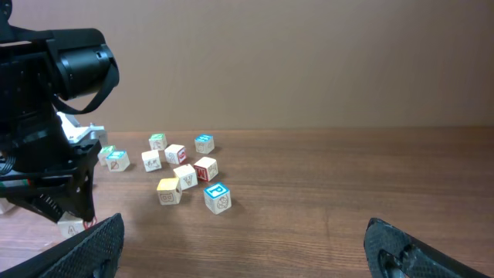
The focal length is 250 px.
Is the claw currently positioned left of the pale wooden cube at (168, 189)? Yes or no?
No
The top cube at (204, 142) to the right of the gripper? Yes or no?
No
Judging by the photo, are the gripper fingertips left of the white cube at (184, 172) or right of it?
Right
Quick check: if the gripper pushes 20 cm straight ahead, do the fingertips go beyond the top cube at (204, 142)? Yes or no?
No
